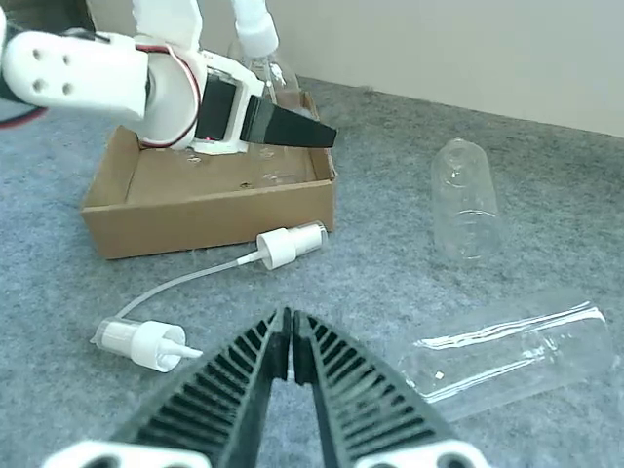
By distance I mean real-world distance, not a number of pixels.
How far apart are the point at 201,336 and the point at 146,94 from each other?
0.12 meters

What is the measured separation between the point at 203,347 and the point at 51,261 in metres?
0.13

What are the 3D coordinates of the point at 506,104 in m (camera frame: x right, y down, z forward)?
(0.170, -0.120, 0.408)

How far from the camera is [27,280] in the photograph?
27.4cm

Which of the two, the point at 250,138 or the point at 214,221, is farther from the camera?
the point at 214,221

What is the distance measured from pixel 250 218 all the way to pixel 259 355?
0.18 metres

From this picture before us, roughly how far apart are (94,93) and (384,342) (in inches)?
6.82

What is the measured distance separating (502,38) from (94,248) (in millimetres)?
364

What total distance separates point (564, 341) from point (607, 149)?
0.697 ft

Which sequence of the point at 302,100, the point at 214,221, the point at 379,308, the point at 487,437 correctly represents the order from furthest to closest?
the point at 302,100 → the point at 214,221 → the point at 379,308 → the point at 487,437

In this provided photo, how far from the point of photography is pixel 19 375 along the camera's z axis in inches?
8.76

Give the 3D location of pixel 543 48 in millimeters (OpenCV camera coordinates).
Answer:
(183, -155, 366)

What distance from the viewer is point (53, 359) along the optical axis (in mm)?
230

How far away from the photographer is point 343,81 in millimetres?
482

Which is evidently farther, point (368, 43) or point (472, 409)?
point (368, 43)

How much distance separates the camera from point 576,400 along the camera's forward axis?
0.20 metres

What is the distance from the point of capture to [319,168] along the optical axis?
12.88 inches

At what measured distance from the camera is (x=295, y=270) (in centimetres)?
27.2

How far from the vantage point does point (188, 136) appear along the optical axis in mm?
206

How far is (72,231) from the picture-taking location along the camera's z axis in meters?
0.31

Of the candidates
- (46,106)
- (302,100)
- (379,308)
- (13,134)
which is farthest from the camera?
(13,134)

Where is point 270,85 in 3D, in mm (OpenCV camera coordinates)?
(-40, -114, 336)

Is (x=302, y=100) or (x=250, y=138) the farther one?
(x=302, y=100)
